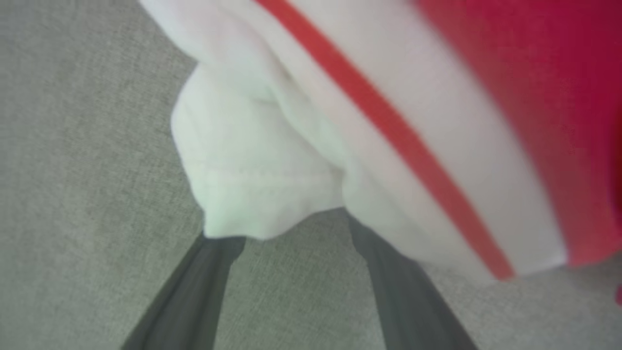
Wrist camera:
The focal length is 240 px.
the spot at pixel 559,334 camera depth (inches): 3.9
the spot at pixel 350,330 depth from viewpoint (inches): 3.9
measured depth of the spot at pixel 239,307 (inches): 4.0
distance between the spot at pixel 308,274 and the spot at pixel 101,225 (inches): 3.7
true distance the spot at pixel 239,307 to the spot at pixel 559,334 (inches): 5.8
